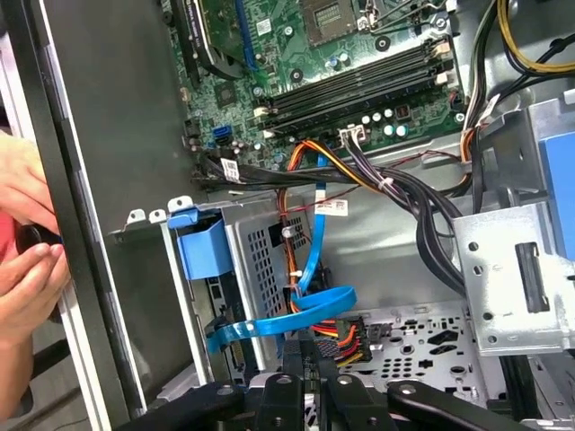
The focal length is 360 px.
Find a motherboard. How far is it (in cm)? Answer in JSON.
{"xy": [276, 74], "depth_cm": 32.0}
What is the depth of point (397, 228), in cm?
31.5
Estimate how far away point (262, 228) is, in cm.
24.6
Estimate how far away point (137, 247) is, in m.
0.251
